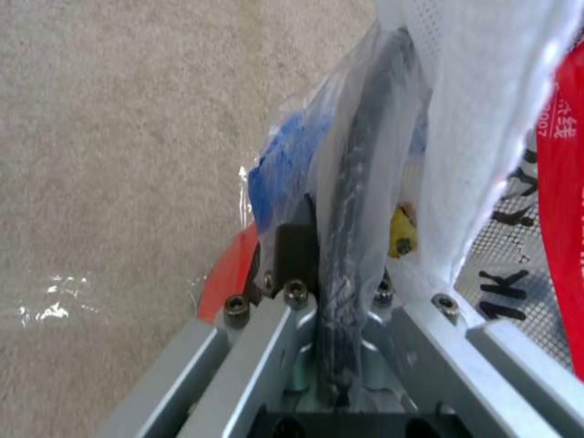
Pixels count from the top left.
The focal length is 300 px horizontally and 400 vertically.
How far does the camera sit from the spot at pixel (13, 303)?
Depth: 10.9 inches.
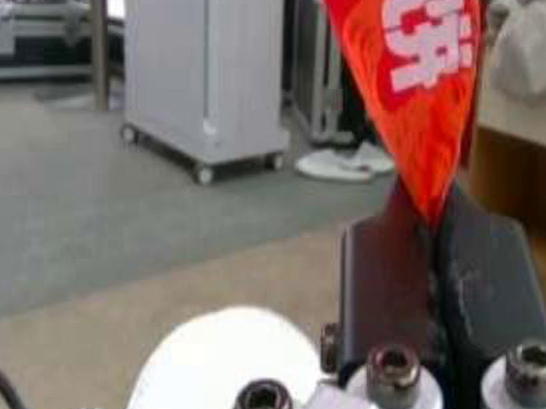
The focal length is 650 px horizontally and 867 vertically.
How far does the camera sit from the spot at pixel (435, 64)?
Depth: 4.7 inches.
